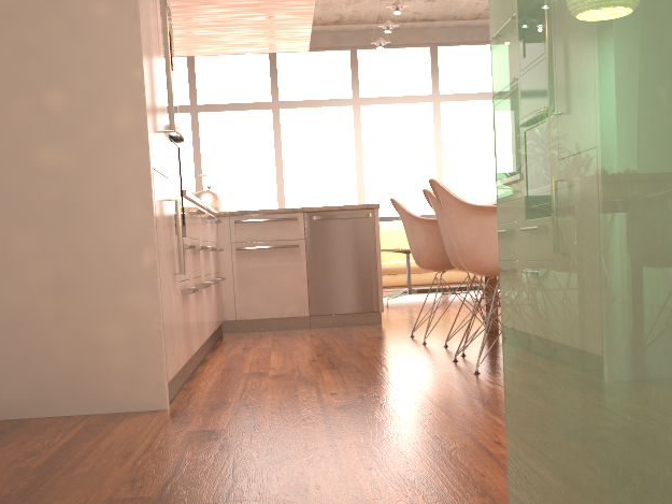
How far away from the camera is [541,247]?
4.60 feet

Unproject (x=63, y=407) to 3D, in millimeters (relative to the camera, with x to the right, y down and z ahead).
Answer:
(-1011, 580, 3502)

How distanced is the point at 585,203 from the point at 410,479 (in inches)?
47.7

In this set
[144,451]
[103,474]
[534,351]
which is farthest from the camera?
[144,451]

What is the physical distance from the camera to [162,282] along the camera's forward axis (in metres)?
3.63

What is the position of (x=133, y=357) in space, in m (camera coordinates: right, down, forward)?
(-0.75, 0.39, 3.52)

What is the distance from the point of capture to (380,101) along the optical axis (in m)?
12.2

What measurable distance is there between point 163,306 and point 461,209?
1365 mm

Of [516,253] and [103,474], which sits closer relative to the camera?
[516,253]

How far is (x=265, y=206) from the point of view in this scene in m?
12.1

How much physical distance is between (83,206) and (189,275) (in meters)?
1.24

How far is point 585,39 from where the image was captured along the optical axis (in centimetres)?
117

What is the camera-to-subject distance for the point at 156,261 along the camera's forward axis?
3.52 meters

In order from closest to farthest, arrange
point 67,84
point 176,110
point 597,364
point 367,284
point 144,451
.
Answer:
point 597,364, point 144,451, point 67,84, point 176,110, point 367,284

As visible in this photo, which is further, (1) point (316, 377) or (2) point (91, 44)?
(1) point (316, 377)

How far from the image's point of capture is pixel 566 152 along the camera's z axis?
1.27 metres

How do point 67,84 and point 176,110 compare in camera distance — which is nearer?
point 67,84

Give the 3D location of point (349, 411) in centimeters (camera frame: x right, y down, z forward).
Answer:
(5, 55, 327)

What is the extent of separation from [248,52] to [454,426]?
7493mm

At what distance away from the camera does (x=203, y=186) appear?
39.7 feet

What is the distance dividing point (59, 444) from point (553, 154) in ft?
6.97

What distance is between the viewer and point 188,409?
3489mm

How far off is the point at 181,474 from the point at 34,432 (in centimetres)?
98
